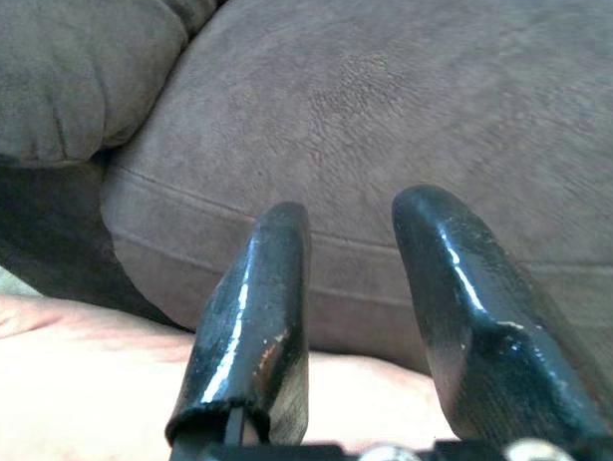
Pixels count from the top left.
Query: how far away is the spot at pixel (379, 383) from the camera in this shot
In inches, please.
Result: I'd say 9.5 inches.
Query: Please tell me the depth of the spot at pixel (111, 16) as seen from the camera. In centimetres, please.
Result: About 22.3 centimetres.
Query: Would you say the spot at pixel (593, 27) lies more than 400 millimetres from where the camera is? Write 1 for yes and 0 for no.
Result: 0
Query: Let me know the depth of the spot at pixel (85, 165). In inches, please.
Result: That's 10.2 inches.
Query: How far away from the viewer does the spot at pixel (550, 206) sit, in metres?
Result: The spot at pixel (550, 206) sits about 0.196 metres away.
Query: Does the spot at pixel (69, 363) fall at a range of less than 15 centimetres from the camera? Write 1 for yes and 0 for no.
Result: 0
